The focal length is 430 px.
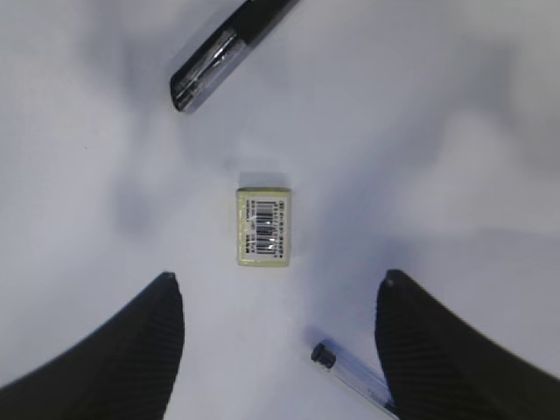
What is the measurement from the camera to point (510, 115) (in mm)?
171

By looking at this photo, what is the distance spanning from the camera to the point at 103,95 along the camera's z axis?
182 mm

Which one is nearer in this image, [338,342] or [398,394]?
[398,394]

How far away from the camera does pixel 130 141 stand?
0.605 ft

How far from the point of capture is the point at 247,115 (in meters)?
0.179

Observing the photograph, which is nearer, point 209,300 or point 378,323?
point 378,323

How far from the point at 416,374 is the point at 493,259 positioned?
108 millimetres

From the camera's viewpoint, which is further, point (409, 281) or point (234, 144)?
point (234, 144)

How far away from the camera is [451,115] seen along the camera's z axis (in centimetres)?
17.3

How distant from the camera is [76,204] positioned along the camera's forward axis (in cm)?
19.1

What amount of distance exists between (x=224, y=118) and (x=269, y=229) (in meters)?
0.050

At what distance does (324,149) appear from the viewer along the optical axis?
178 mm

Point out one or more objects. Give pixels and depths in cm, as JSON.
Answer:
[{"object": "table", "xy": [455, 174], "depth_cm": 17.6}, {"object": "eraser", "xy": [263, 226], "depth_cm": 17.4}]

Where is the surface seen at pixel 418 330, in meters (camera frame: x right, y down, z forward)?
(0.028, 0.028, 0.090)

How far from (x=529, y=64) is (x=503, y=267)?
8.2 centimetres

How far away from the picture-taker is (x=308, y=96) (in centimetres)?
17.6

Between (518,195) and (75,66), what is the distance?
190mm

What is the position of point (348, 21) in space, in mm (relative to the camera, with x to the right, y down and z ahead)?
(26, -68, 170)
